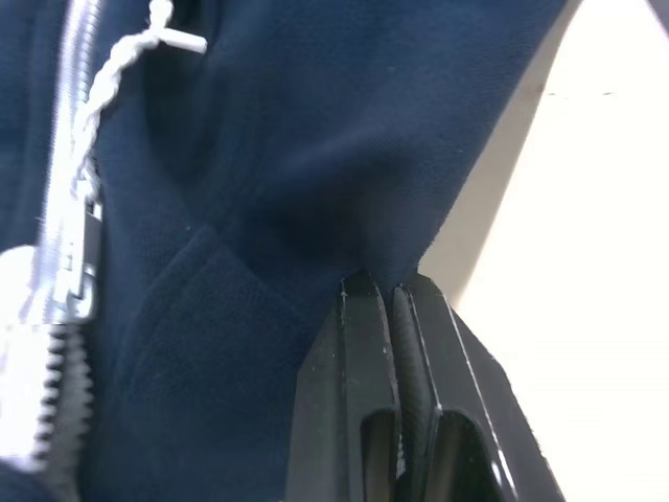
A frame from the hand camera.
Please tell me the depth of the point at (306, 62) as seen from the camera. Reply in plain English. Answer: The camera is 3.7 inches from the point at (306, 62).
What distance separates the point at (306, 62) from the zipper slider near (85, 283)? Reply in plain English. Answer: About 2.9 inches.
Give the depth of the point at (28, 89) relative to the camera. Reply in plain English. Answer: The point at (28, 89) sits about 4.3 inches away.
Can you tell how far the point at (290, 157) is from the camera? Reply in plain English. Answer: That's 3.7 inches.
Estimate the camera's range to the zipper slider near (85, 283). Reply in plain English. Answer: Looks like 3.8 inches.
The point at (231, 238) is how far from the camera? Reply in plain English. Answer: Depth: 3.8 inches.
what is distance of the point at (653, 91) to the camera
Reply in plain English. Answer: 4.2 inches or so.
In three-dimensional space, how far apart are the point at (653, 91) and the point at (231, 238)? Reply in plain English. Answer: roughly 4.5 inches
